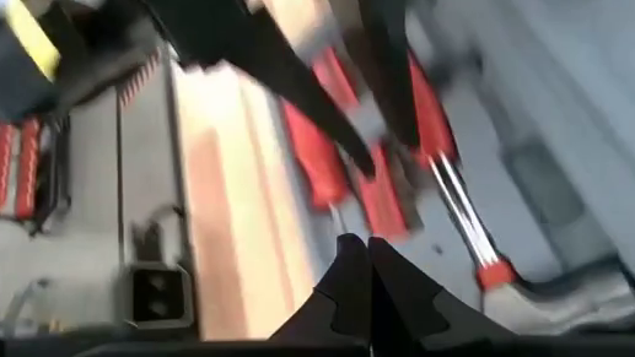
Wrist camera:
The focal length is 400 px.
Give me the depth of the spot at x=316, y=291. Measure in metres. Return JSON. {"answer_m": 0.074}
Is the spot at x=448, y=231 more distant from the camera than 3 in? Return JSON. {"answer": true}
